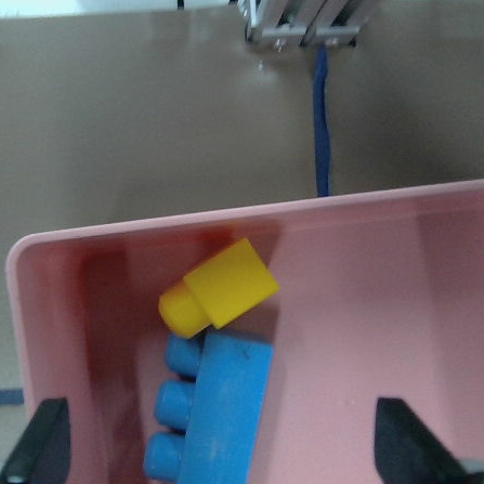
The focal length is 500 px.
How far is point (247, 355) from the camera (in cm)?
27.5
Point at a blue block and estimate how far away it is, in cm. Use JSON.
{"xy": [217, 408], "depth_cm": 27.5}
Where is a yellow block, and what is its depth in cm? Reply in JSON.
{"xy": [233, 280], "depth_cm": 24.8}
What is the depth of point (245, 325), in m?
0.311
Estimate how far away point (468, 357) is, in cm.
31.2
